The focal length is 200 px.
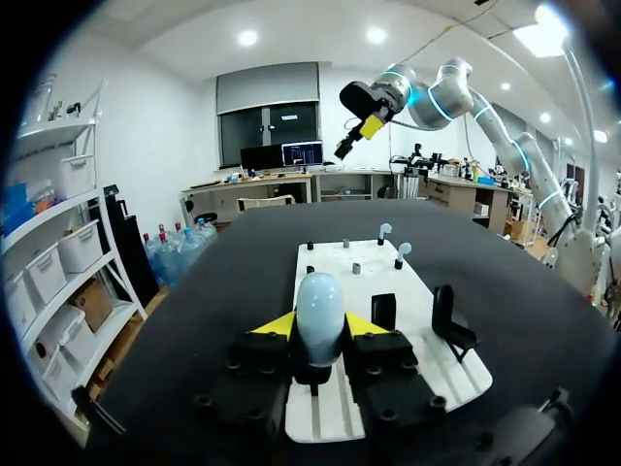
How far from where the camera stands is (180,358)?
13.3 cm

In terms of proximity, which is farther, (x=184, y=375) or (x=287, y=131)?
(x=287, y=131)

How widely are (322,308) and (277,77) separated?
328.8cm

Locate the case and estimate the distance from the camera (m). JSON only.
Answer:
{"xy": [319, 309], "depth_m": 0.093}

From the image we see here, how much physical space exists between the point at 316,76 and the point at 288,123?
87.3 cm

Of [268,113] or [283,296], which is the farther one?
[268,113]

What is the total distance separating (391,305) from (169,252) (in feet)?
5.590

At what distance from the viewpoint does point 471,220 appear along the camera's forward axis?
0.468 metres

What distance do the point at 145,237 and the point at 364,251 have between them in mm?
1931

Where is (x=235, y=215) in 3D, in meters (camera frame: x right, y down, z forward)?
(-1.250, -0.324, 2.828)

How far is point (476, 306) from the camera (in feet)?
0.585

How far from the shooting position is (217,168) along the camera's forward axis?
2716mm

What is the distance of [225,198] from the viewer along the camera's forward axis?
2.727 m

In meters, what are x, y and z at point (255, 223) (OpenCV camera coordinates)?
(-0.165, -0.034, 0.508)

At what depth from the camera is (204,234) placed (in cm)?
150.6

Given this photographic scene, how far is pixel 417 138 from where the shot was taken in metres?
2.638

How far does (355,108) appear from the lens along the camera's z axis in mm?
356

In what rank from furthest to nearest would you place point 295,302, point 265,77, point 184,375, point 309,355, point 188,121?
point 265,77 → point 188,121 → point 295,302 → point 184,375 → point 309,355
